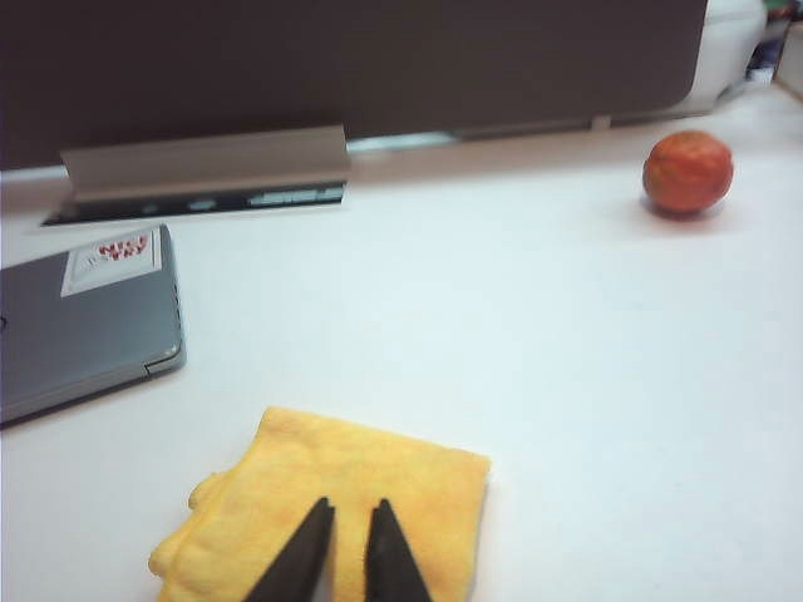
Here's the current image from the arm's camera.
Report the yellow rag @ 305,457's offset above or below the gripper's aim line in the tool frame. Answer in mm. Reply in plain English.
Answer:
For the arm to point straight at the yellow rag @ 305,457, its up/down shift in the gripper frame is 184 mm down.
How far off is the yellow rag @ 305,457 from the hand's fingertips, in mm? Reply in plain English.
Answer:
The separation between the fingertips and the yellow rag @ 305,457 measures 267 mm.
